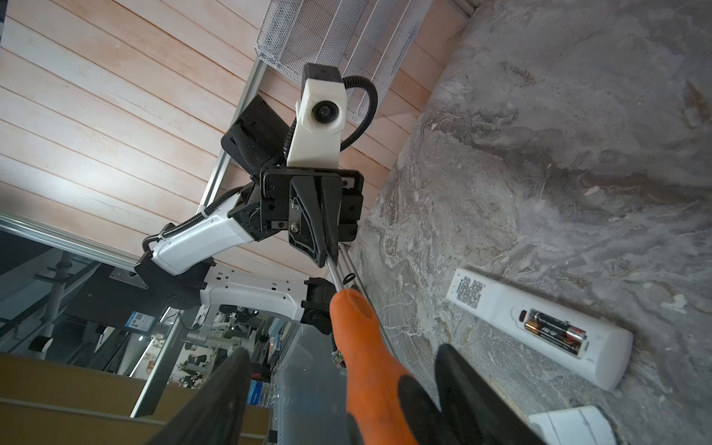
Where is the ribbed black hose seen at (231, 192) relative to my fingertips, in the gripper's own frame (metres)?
0.162 m to the left; 0.051 m down; 0.298 m forward
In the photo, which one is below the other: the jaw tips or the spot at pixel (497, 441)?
the spot at pixel (497, 441)
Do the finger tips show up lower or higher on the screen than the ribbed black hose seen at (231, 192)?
lower
